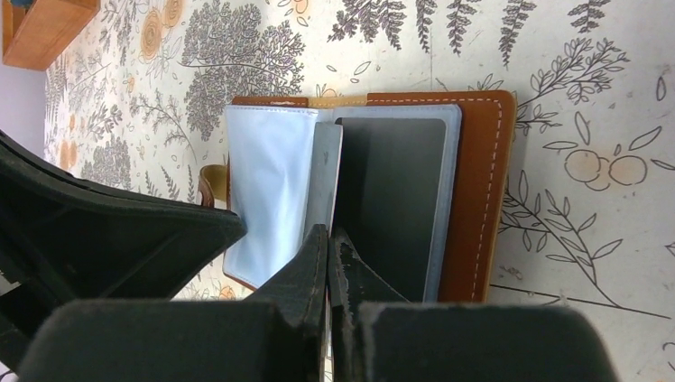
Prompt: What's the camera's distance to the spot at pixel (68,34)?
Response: Somewhere near 446 millimetres.

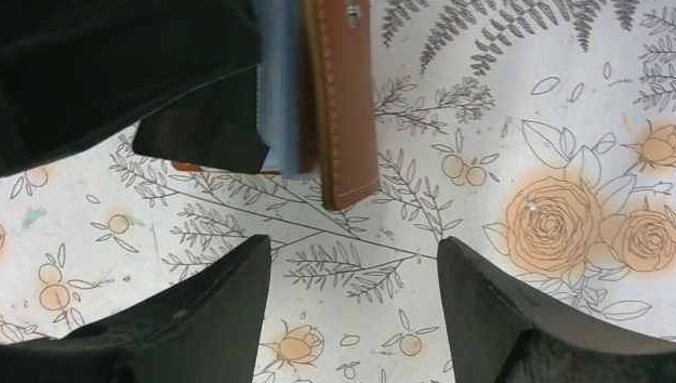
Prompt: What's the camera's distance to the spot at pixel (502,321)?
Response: Somewhere near 83 millimetres.

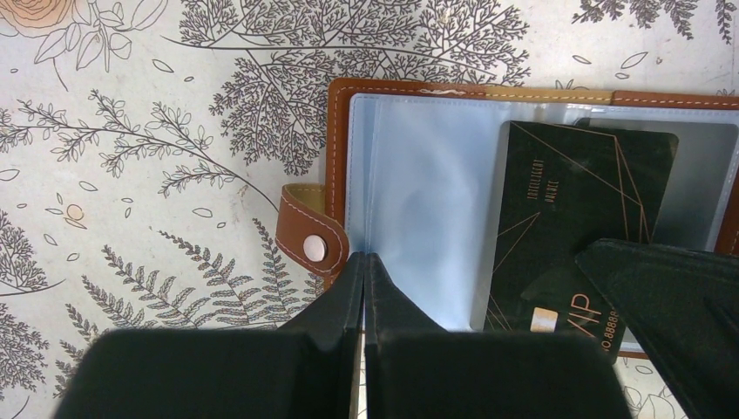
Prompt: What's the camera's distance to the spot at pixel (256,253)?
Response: Somewhere near 160 millimetres.

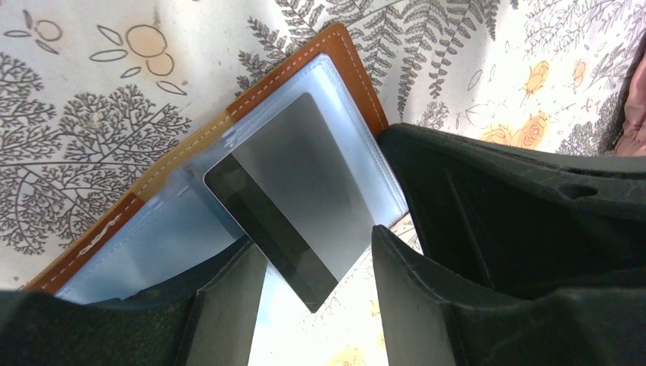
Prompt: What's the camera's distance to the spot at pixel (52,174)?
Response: Somewhere near 106 millimetres.

